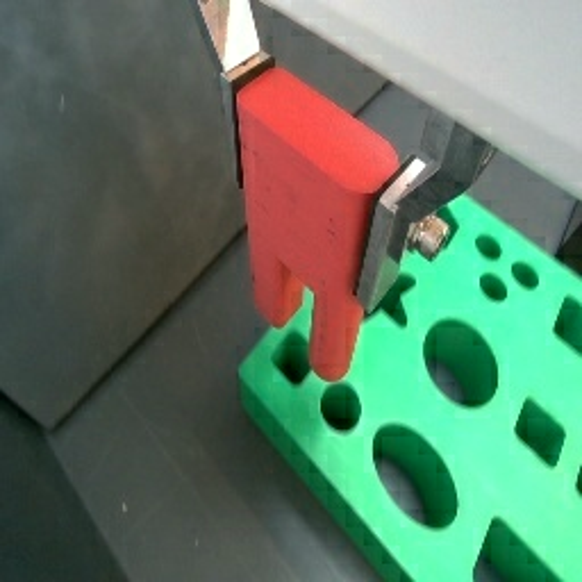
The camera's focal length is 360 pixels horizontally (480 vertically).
Point to the green board.
=> [489, 437]
Estimate the camera's range to the surface at [146, 514].
=> 24.5 centimetres
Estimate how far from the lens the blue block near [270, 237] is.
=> Not in view
